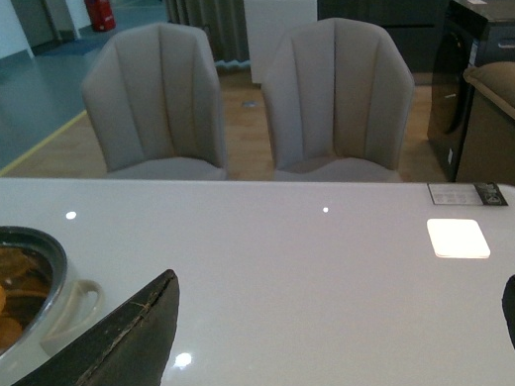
Q1. How should I move — left/right, up/down — so the gripper aims at the pot at (53, 305)?
A1. Jog 0.246 m to the left and 0.199 m down.

Q2. how far forward must the claw go to be level with the pot at (53, 305)
A2. 0.189 m along the approach axis.

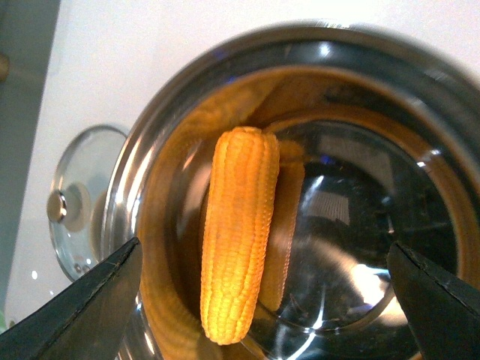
Q3. how far forward must the claw go to be level with the corn at (245, 165)
A3. 0.108 m along the approach axis.

